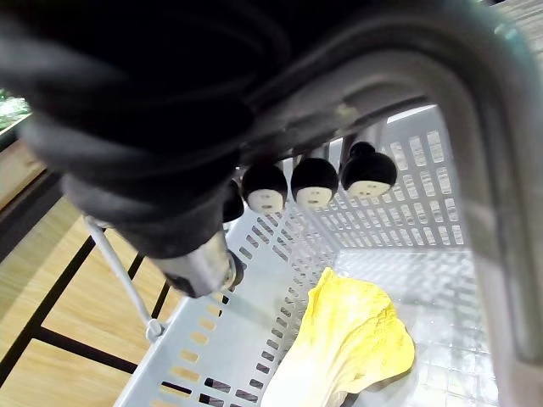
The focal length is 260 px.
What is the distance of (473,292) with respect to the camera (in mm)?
251

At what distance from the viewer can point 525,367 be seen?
0.055 metres

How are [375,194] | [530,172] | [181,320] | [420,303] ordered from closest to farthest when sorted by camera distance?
[530,172] < [375,194] < [181,320] < [420,303]

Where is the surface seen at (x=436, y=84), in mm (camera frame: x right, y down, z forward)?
(34, -26, 51)

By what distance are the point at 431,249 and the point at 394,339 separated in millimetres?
121

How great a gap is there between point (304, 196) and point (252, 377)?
22.2 cm

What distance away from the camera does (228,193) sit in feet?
0.374

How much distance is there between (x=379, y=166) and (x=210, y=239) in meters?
0.075

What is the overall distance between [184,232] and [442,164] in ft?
0.802

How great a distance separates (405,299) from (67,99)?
1.072ft

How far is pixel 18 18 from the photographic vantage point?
0.117 feet

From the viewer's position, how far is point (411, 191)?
0.840 ft

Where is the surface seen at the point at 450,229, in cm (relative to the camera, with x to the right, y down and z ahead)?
(19.7, 1.7, 27.2)

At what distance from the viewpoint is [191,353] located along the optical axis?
211mm

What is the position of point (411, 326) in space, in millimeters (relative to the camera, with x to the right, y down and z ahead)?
(150, 117, 264)

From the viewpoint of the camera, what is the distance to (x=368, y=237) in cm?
33.4

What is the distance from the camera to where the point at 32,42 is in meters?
0.037

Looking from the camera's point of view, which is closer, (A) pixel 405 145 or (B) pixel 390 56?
(B) pixel 390 56

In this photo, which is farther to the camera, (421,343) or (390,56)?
(421,343)

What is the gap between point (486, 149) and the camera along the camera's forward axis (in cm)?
4.9

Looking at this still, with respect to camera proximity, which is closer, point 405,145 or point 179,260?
point 179,260

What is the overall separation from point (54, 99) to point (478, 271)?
93 mm

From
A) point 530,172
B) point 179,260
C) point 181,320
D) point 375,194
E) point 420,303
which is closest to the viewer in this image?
point 530,172
